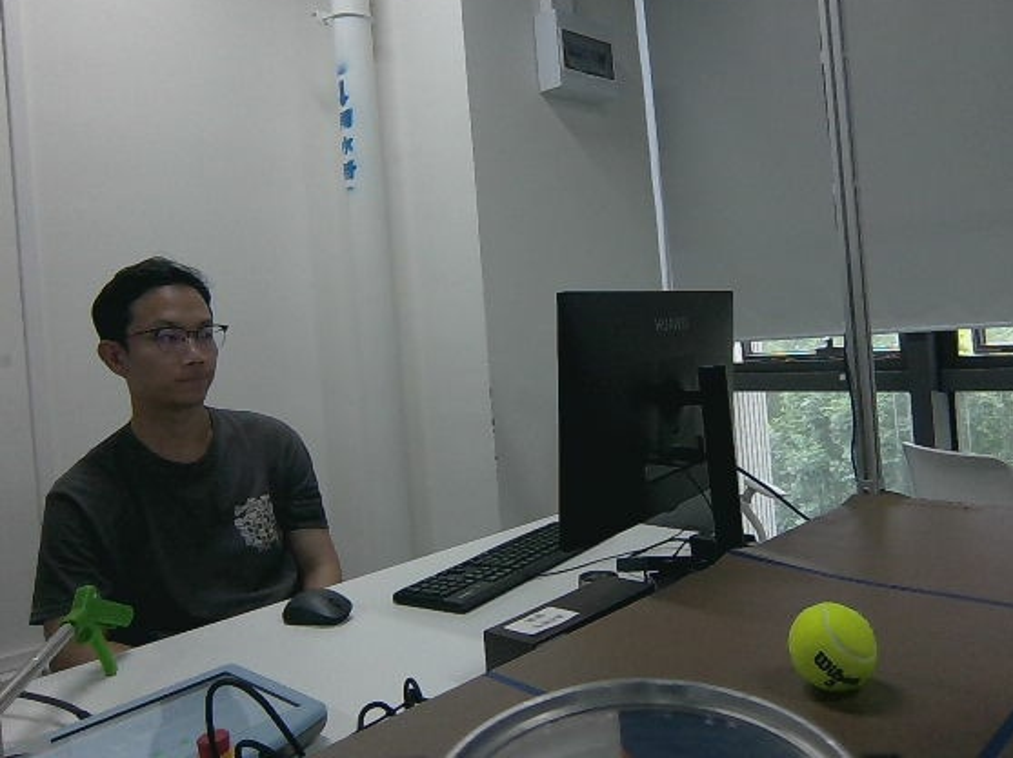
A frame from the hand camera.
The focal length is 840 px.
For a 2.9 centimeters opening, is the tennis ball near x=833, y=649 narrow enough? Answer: No
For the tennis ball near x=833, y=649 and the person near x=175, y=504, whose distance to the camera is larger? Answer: person
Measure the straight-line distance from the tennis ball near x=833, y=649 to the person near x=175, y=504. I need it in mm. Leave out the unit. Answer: 1203
